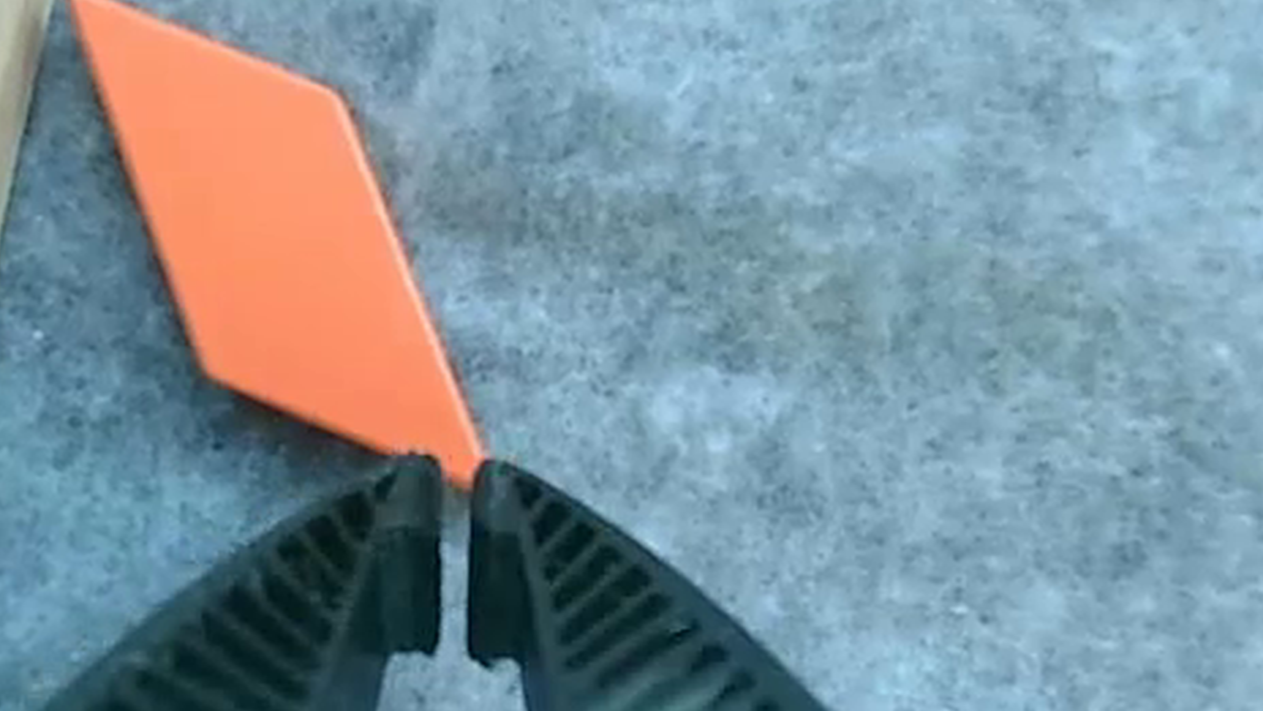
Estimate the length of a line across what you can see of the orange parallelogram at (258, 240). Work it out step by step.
Physical size ≈ 2.5 cm
Edges: (167, 276), (382, 192)
Size in the image = √((382 − 167)² + (276 − 192)²) = 231 px
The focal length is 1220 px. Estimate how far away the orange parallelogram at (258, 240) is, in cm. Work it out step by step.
Depth = focal length × physical size ÷ size in the image = 1220 × 2.5 ÷ 231 = 13.2 cm
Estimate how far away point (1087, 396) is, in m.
0.150
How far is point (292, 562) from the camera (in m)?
0.108
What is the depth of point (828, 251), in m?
0.151
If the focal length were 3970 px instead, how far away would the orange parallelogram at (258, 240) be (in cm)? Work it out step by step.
Depth = focal length × physical size ÷ size in the image = 3970 × 2.5 ÷ 231 = 43.0 cm
